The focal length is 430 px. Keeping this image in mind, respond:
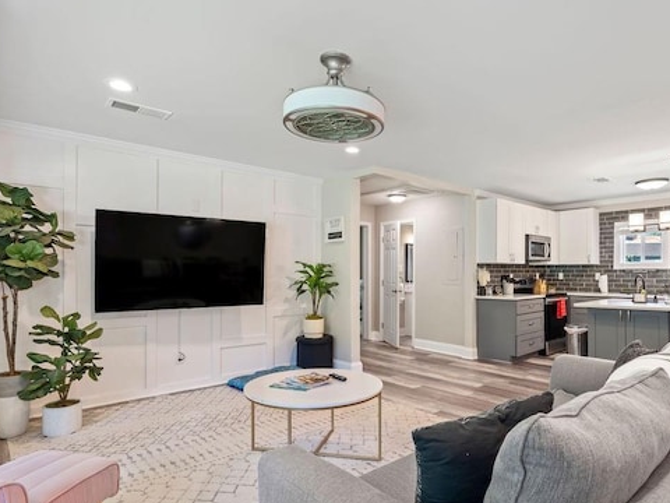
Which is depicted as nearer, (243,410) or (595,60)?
(595,60)

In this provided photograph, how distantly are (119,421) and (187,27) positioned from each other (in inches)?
120

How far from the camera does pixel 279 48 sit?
235 centimetres

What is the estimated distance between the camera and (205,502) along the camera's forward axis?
2376 millimetres

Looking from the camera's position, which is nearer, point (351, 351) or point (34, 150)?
point (34, 150)

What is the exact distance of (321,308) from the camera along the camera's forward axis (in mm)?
5461

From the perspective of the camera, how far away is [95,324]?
12.0 feet

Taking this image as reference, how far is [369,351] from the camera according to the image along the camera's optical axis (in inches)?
259

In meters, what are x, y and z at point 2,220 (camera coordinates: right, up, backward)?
(-2.33, 0.22, -3.29)

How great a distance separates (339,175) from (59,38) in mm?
3205

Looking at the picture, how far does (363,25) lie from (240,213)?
3.08 metres

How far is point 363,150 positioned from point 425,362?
3.05 meters

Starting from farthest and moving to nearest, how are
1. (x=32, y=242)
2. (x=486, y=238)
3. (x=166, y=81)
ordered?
(x=486, y=238) > (x=32, y=242) > (x=166, y=81)

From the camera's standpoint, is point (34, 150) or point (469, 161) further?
point (469, 161)

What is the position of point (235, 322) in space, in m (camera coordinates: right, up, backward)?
(-1.07, -0.77, -4.83)

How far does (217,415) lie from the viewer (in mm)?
3756

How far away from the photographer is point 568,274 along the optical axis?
7.05 meters

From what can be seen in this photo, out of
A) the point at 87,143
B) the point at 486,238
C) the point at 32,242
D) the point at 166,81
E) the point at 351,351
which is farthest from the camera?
the point at 486,238

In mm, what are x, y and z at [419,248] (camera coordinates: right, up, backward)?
(1357, 52, -6800)

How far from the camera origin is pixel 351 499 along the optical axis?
105 centimetres

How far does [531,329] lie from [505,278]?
103cm

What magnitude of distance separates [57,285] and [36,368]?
2.57 ft

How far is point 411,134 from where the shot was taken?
3.70m
